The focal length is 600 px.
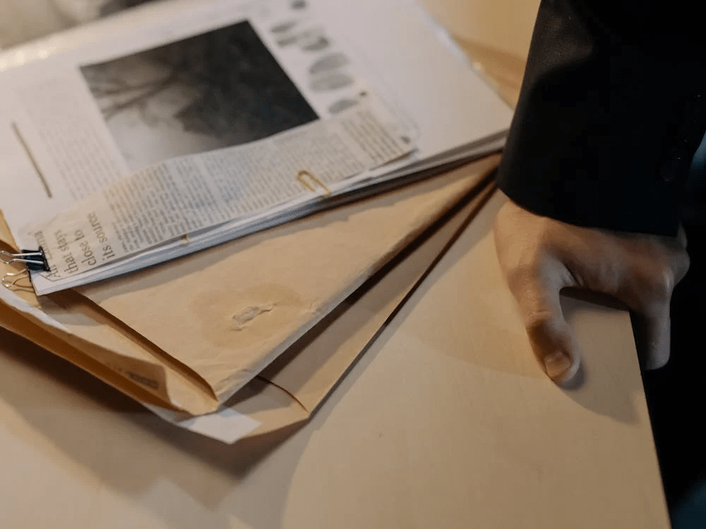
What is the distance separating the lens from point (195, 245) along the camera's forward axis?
0.39 meters

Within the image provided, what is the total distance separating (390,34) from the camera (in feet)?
1.82

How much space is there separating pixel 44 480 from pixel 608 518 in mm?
281

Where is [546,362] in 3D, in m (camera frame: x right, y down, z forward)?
(0.11, 0.06, 0.35)

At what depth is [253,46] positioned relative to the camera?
0.53 metres

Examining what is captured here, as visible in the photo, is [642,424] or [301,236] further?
[301,236]

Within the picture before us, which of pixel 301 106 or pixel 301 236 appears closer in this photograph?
pixel 301 236

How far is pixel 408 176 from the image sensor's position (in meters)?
0.44

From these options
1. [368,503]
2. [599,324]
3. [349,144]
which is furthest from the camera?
[349,144]

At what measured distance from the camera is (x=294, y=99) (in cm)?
49

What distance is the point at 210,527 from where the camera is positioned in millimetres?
287

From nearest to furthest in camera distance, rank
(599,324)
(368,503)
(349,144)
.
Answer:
(368,503), (599,324), (349,144)

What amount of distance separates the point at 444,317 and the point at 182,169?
21 cm

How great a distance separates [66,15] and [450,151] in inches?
16.2

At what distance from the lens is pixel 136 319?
35 centimetres

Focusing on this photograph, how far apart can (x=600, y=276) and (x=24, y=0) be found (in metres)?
0.60

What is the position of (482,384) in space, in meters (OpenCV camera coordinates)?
(0.07, 0.07, 0.34)

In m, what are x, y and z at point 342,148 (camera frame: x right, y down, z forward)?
(-0.01, -0.09, 0.45)

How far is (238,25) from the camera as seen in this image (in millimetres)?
547

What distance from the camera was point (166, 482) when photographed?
0.30 metres

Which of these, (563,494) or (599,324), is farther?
(599,324)

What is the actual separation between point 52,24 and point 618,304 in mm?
562

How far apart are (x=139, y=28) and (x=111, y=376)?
0.38 meters
